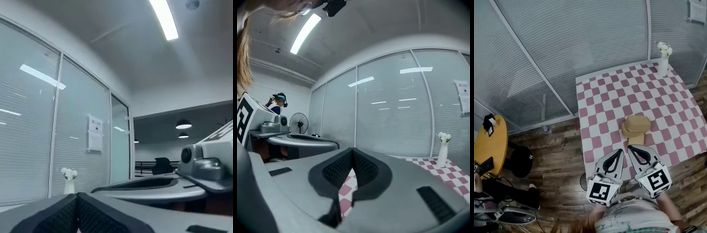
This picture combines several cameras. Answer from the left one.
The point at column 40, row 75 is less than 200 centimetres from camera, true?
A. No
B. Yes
B
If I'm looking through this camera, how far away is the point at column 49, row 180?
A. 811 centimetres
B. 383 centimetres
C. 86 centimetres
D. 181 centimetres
C
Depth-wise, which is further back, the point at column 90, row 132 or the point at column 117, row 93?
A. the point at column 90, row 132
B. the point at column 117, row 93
B
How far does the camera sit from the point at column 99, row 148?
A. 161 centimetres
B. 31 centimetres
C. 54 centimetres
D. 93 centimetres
A
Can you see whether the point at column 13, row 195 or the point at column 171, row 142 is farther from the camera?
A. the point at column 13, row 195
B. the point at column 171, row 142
B
